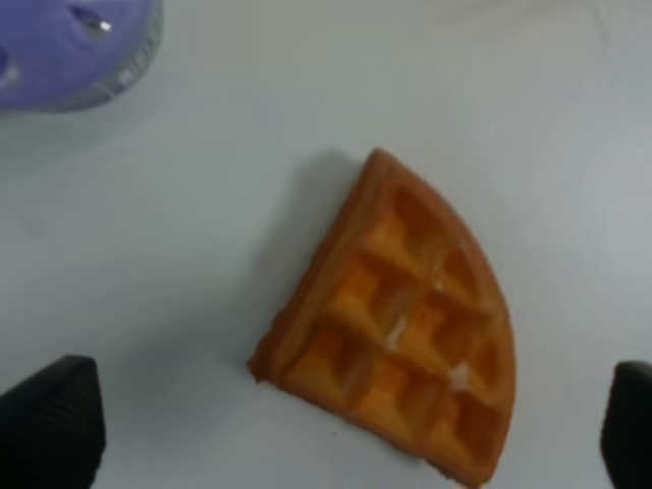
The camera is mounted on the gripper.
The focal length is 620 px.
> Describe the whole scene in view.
A golden-brown, wedge-shaped waffle piece lies on a plain white surface. A round purple object, only partly in view, sits at the top left. Dark gripper tips show at the left and right edges.
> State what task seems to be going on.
Probably picking up the waffle piece.
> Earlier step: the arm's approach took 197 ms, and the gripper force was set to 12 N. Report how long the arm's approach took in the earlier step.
197 ms
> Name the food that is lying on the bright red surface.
It's a waffle piece, but the surface is white.
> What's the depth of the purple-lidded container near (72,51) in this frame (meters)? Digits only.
0.143
